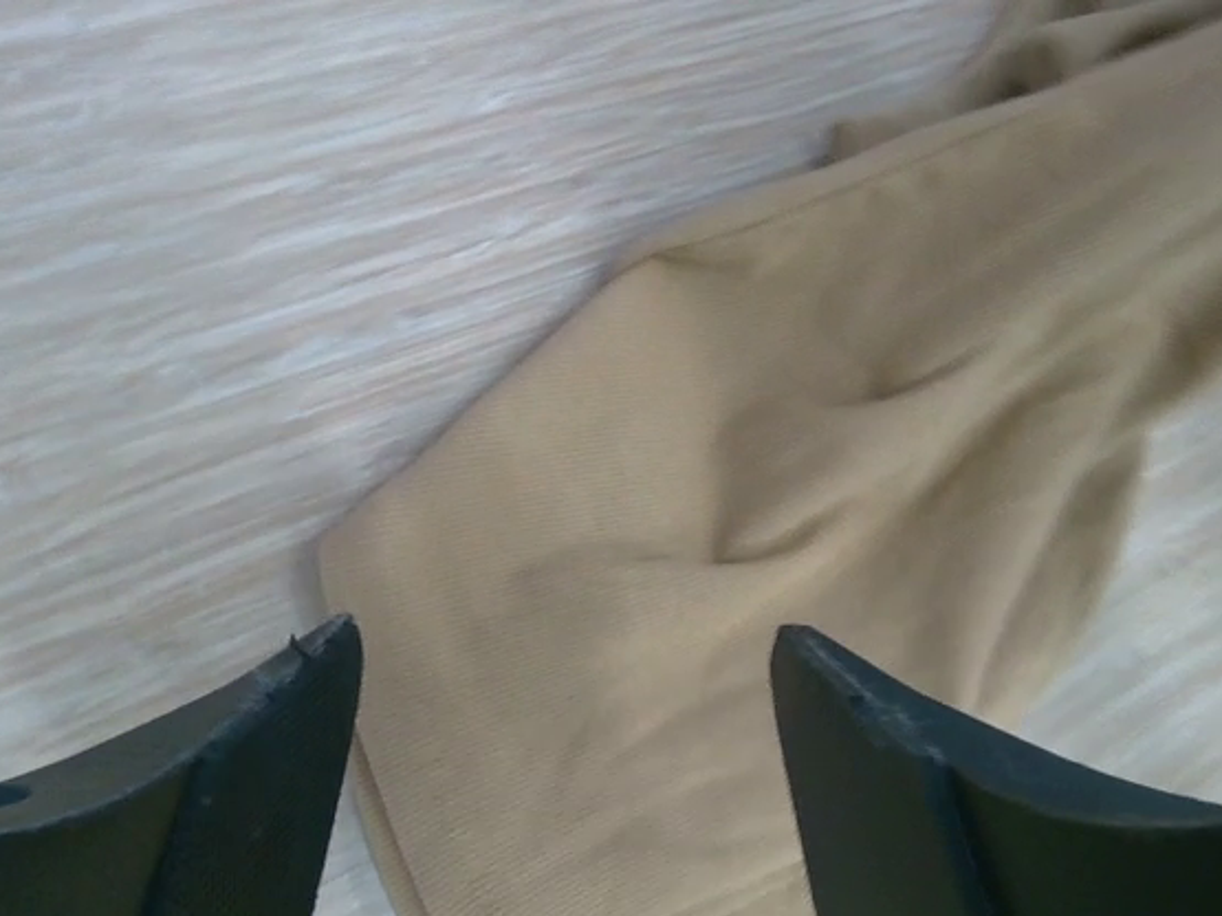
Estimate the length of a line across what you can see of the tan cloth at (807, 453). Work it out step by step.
Physical size ≈ 17.4 cm
Edges: (582, 311), (1078, 626)
Size in pixels = √((1078 − 582)² + (626 − 311)²) = 588 px
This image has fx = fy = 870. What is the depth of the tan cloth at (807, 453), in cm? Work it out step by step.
Distance from the camera = focal length × physical size ÷ size in pixels = 870 × 17.4 ÷ 588 = 25.7 cm
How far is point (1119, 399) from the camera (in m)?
0.262
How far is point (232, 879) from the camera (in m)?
0.095
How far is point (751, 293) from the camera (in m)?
0.248
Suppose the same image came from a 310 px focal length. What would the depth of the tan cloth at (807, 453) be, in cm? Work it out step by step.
Distance from the camera = focal length × physical size ÷ size in pixels = 310 × 17.4 ÷ 588 = 9.2 cm
